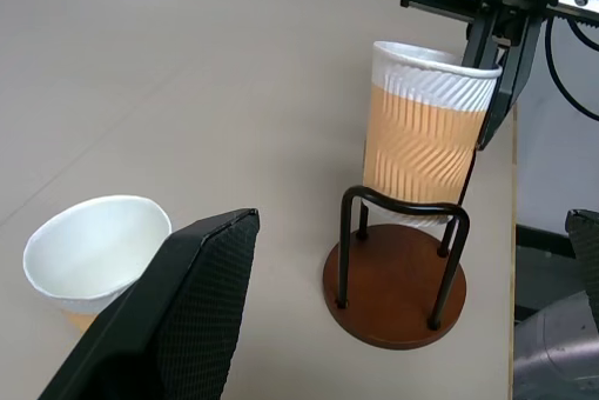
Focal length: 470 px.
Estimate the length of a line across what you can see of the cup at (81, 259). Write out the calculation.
Physical span ≈ 7.1 cm
Endpoints: (46, 295), (144, 197)
Span in pixels = √((144 - 46)² + (295 - 197)²) = 139 px
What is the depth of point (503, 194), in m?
0.416
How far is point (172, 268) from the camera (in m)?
0.070
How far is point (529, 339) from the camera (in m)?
0.508
